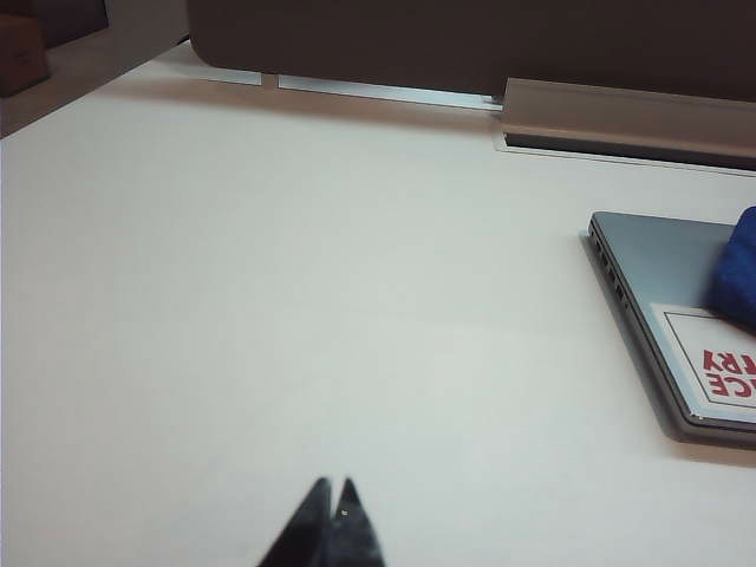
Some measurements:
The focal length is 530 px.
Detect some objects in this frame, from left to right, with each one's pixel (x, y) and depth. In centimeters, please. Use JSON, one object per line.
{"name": "brown box", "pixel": [23, 60], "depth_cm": 185.5}
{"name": "gray laptop", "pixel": [658, 271], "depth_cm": 37.9}
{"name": "black panel", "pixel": [693, 47], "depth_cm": 65.4}

